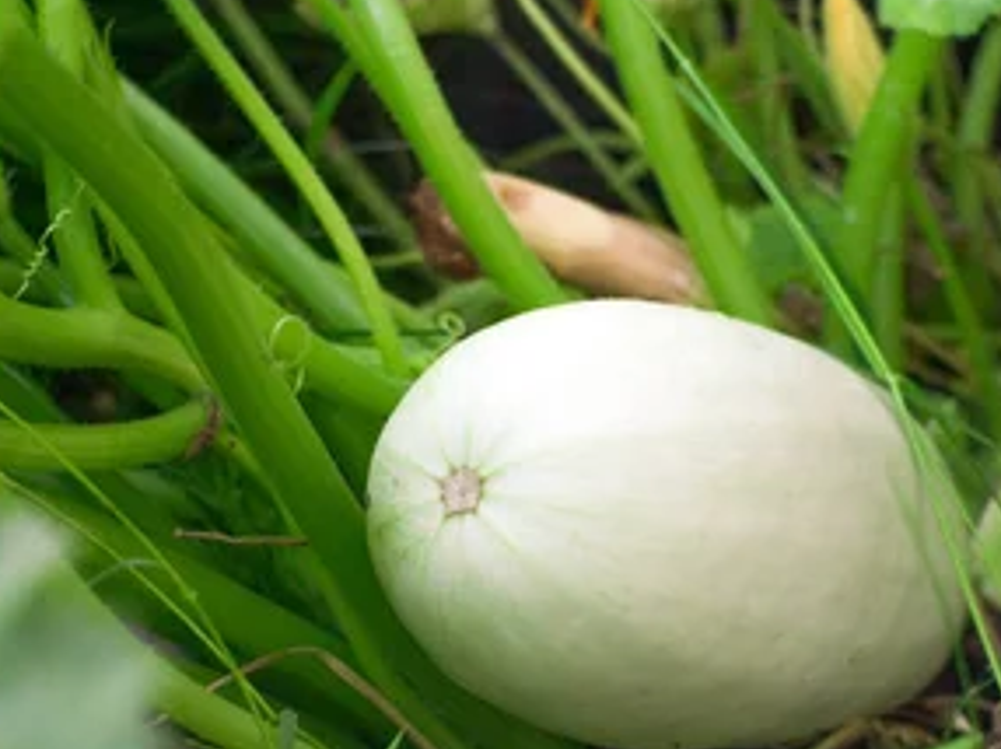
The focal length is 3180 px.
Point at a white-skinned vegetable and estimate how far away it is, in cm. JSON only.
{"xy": [663, 533], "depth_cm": 109.0}
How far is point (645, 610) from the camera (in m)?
1.089
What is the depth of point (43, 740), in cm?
67.1
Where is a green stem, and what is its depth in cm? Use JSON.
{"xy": [281, 432], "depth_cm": 108.3}
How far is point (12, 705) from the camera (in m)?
0.675
